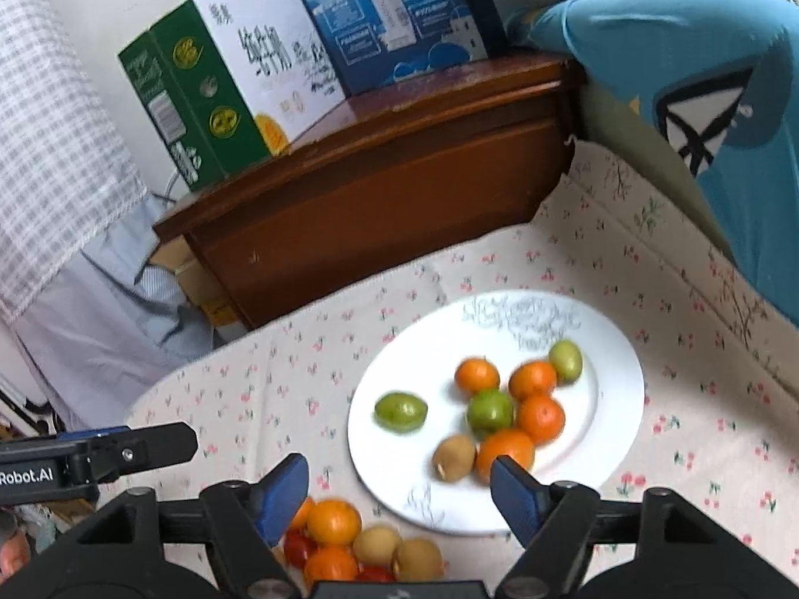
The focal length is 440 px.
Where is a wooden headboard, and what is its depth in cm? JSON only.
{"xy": [418, 167], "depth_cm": 40.5}
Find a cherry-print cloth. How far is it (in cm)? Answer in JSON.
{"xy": [752, 443], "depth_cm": 18.8}
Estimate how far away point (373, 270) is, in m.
0.492
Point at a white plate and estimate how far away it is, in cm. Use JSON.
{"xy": [512, 328], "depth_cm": 33.1}
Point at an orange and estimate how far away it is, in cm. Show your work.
Pixel: (541, 417)
Endpoints: (523, 400), (558, 435)
Span in the image = √((558 - 523)² + (435 - 400)²) = 49 px
Real span ≈ 2.9 cm
Distance from the camera = focal length × real span / span in the image = 440 × 2.9 / 49 = 26.0 cm
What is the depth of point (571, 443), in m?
0.243
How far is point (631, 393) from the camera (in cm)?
24.1
